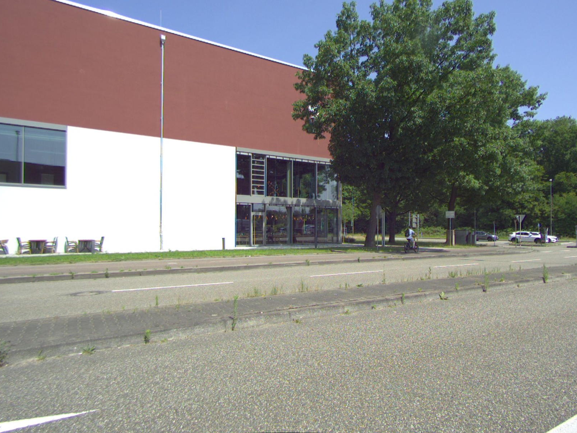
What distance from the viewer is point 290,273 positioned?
11.4 m

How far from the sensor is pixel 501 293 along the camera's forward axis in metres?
7.20

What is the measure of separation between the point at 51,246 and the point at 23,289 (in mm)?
14000

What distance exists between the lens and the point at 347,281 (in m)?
9.23

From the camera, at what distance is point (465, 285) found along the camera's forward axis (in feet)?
24.5

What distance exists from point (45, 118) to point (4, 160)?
14.6m

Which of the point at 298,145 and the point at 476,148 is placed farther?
the point at 298,145

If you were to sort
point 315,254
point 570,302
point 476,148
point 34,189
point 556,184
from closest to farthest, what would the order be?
1. point 570,302
2. point 315,254
3. point 34,189
4. point 476,148
5. point 556,184

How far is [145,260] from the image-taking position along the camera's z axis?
1420cm

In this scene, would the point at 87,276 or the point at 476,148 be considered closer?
the point at 87,276

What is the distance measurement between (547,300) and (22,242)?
933 inches

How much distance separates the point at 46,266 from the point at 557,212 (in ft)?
254

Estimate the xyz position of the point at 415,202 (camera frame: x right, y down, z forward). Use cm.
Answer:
(1490, -156, 4181)

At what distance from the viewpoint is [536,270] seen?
9865 millimetres

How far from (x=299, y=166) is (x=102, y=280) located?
82.4 ft

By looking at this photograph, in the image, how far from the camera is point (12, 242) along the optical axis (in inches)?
771

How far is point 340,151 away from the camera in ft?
76.4

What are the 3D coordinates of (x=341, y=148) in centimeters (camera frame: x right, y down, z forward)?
(335, -418, 2264)

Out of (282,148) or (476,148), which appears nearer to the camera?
(476,148)

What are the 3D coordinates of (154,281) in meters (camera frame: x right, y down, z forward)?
(-3.69, 1.71, 9.72)

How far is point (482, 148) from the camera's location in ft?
69.0

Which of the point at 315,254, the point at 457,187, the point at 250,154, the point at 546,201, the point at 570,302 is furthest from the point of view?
the point at 546,201

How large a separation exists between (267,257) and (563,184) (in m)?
81.3
